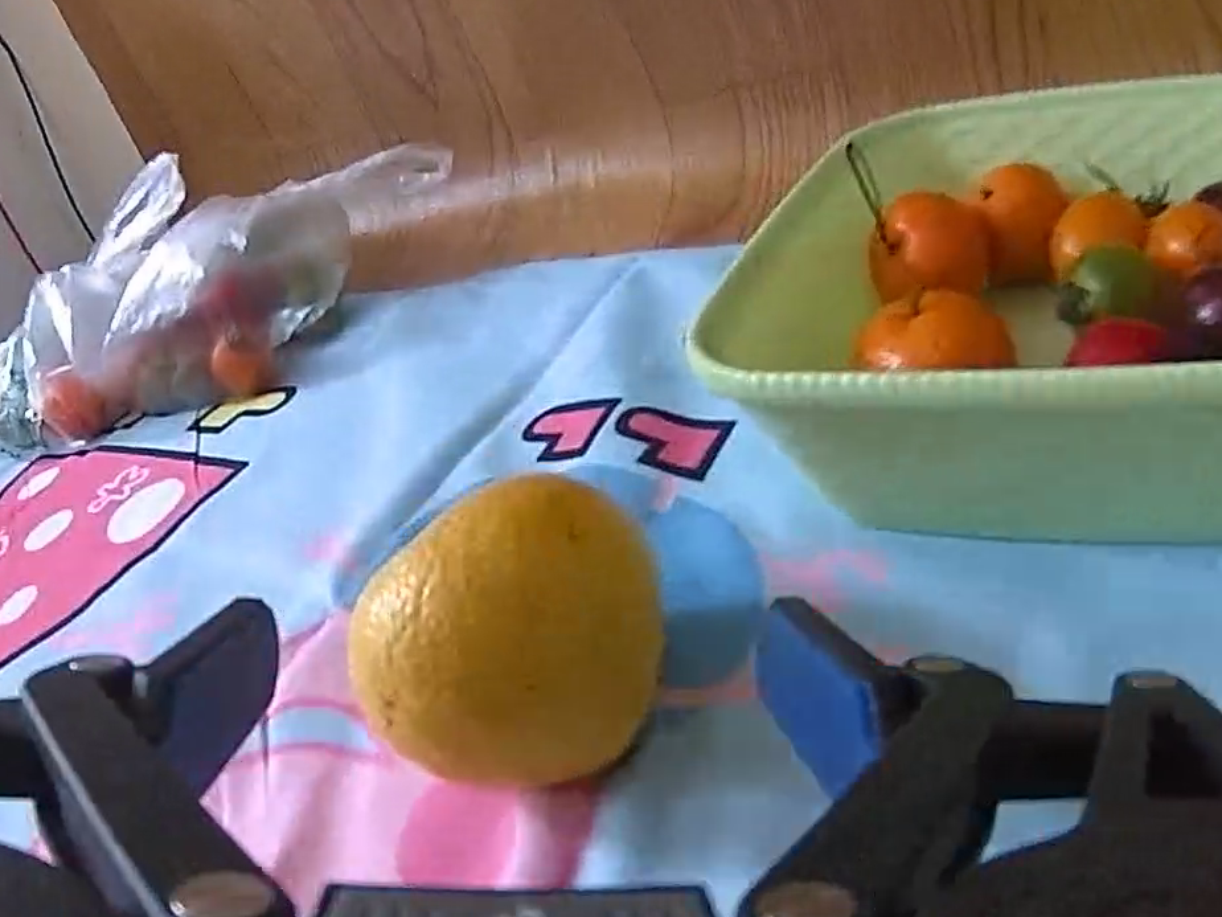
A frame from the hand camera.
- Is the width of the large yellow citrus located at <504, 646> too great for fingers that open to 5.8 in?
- No
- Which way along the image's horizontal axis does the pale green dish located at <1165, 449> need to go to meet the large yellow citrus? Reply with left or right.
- Left
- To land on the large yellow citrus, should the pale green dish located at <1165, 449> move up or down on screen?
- Down
